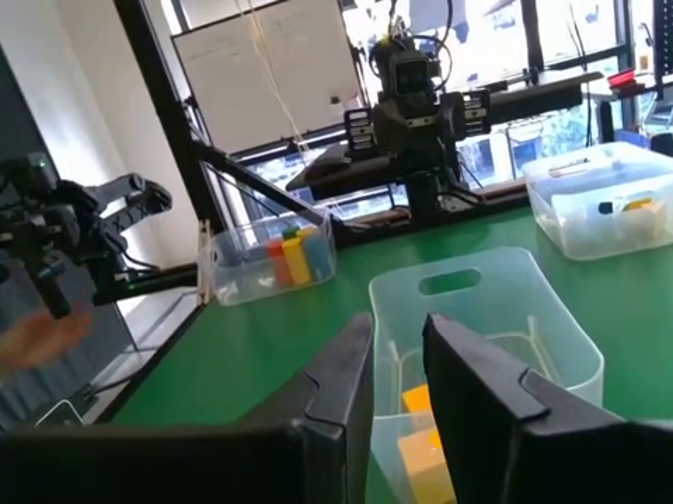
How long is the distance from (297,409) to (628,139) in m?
2.996

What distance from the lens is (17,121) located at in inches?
94.01

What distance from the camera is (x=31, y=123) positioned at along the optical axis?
2.459m

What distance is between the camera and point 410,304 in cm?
41.1

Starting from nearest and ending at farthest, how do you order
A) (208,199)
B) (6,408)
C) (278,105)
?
(208,199) < (6,408) < (278,105)

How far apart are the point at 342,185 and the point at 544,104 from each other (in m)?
0.502

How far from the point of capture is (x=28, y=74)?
253.6 centimetres

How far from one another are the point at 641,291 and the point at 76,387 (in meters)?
2.643

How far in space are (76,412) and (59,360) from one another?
2239mm

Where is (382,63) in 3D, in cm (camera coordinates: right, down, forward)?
(6.1, -24.9, 59.9)

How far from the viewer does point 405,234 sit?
0.753 metres

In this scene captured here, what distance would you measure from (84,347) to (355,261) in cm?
230.1

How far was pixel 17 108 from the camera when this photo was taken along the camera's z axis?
2.404 meters

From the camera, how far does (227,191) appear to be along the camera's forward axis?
82.0 centimetres

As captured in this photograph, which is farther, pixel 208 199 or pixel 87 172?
pixel 87 172

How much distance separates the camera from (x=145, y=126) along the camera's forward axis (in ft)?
10.123

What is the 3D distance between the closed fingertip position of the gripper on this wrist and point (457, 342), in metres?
0.024

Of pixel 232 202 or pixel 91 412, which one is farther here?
pixel 232 202

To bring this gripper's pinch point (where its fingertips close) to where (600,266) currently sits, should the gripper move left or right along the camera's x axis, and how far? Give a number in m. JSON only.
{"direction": "right", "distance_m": 0.267}

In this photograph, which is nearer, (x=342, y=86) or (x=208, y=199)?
(x=208, y=199)

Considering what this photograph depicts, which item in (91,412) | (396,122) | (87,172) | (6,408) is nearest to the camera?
(91,412)

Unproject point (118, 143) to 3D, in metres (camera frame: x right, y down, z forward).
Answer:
(-1.464, -0.733, 3.151)

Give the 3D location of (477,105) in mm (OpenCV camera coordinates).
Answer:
(177, -184, 564)

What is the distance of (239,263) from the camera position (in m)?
0.785

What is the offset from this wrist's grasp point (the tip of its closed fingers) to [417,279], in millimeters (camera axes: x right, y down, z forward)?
(56, 6, 298)

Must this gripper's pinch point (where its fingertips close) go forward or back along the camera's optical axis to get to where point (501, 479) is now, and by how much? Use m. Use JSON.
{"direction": "back", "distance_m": 0.047}

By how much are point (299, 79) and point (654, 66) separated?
1968mm
